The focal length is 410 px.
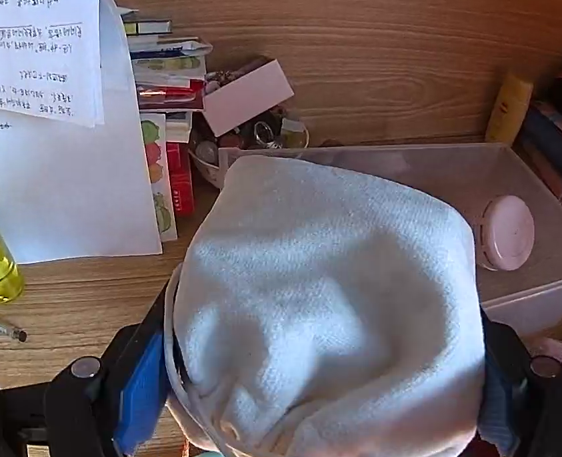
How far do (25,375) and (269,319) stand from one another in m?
0.232

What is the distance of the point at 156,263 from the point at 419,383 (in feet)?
0.850

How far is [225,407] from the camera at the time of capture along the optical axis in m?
0.083

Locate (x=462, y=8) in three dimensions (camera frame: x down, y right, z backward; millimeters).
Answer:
(-230, 190, -357)

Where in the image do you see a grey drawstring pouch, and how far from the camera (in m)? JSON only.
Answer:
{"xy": [330, 309], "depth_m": 0.092}

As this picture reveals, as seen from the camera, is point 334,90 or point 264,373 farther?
point 334,90

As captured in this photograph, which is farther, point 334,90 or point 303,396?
point 334,90

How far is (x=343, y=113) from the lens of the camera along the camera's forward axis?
417 mm

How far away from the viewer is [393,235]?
3.75 inches

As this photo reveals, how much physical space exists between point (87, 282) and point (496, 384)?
0.286 m

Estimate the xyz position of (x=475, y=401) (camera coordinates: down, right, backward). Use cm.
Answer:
(4.0, 4.2, -7.9)

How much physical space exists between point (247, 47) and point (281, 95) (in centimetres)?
7.8

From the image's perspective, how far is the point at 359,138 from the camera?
1.455 ft

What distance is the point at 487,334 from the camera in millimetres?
86

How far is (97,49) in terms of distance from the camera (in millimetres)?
155

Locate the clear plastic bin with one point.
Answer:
(537, 302)

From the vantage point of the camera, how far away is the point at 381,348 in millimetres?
88

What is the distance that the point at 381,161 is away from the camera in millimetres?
314

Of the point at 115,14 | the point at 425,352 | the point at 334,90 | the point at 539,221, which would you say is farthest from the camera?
the point at 334,90
